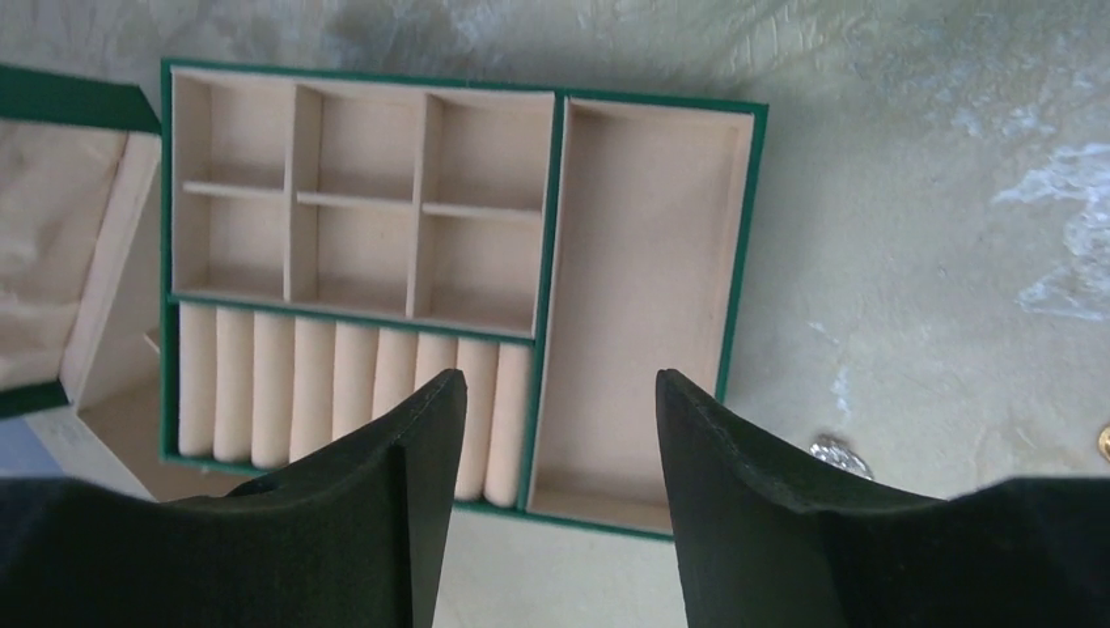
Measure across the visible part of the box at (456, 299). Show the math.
Physical size ≈ 21.1 cm
Edge pixels: (164, 276), (733, 321)
Size in the image = √((733 − 164)² + (321 − 276)²) = 571 px
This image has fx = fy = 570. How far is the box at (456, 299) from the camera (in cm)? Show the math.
Distance from the camera = focal length × physical size / size in the image = 570 × 21.1 / 571 = 21.1 cm
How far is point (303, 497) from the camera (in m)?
0.067
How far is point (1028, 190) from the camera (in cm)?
18.0
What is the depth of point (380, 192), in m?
0.211
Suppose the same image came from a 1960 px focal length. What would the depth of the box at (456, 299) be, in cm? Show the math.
Distance from the camera = focal length × physical size / size in the image = 1960 × 21.1 / 571 = 72.4 cm
